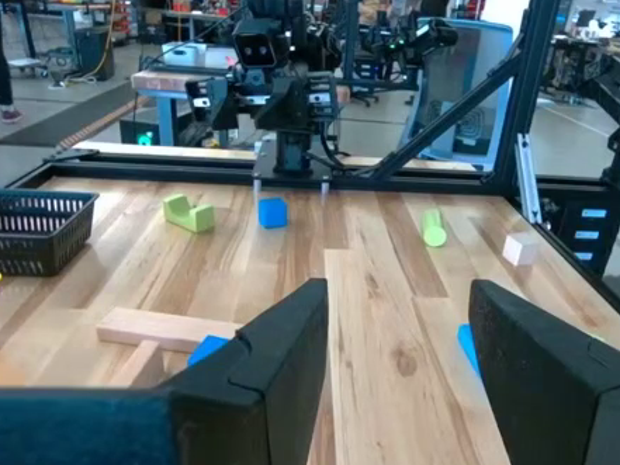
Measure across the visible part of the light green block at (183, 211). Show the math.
True size ≈ 6.8 cm
Endpoints: (164, 204), (213, 224)
Apparent size = √((213 - 164)² + (224 - 204)²) = 53 px
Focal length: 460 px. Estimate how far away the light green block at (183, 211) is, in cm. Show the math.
Distance = focal length × true size / apparent size = 460 × 6.8 / 53 = 59.0 cm
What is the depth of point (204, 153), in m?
0.825
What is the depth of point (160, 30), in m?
3.738
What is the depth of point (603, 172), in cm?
84.8
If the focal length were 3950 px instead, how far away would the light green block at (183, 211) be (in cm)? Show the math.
Distance = focal length × true size / apparent size = 3950 × 6.8 / 53 = 506.8 cm
